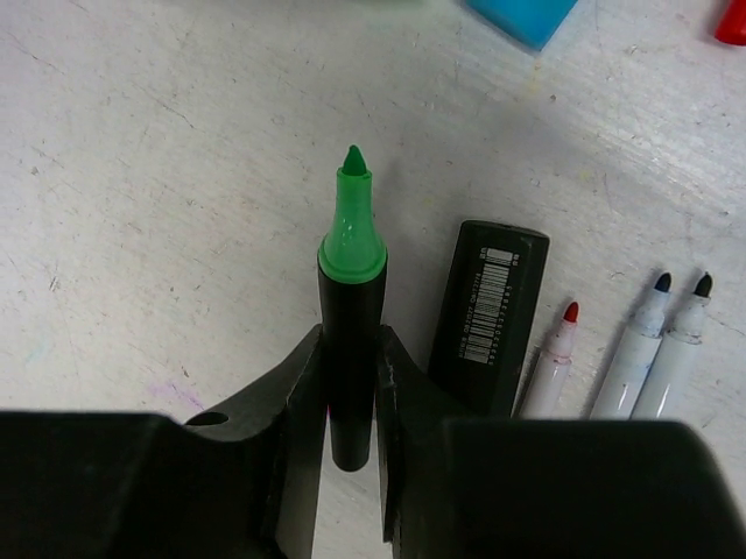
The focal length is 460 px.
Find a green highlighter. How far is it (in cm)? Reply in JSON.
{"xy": [353, 256], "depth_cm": 10.3}
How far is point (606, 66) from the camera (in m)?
0.113
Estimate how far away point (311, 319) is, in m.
0.156
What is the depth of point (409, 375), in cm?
10.2
